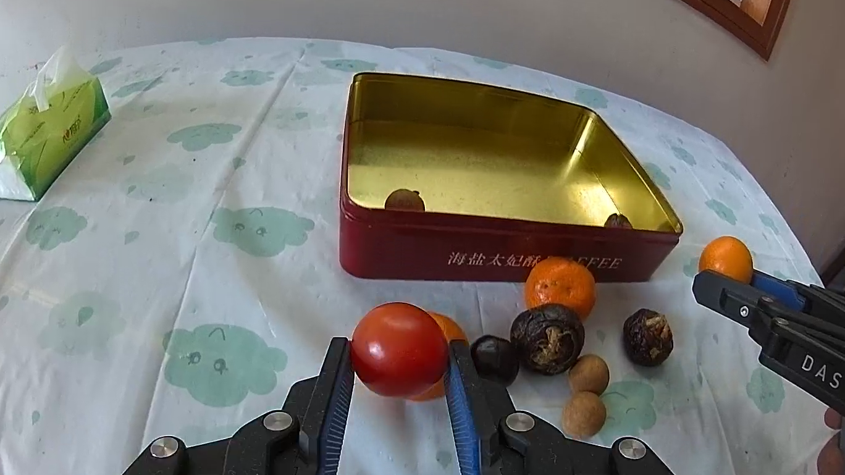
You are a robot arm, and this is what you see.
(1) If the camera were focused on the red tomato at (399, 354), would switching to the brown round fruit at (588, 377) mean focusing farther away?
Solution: Yes.
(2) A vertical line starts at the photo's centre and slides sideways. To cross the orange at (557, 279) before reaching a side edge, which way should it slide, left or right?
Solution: Right.
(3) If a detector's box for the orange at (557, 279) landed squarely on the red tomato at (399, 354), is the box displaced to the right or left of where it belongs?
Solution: Left.
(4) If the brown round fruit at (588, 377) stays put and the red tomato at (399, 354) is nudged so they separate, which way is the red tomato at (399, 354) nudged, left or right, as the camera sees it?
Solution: Left.
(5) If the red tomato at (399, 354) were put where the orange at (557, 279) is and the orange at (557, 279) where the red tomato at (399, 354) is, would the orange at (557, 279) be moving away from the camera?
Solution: No.
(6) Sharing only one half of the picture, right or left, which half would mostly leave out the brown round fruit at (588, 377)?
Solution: Left.
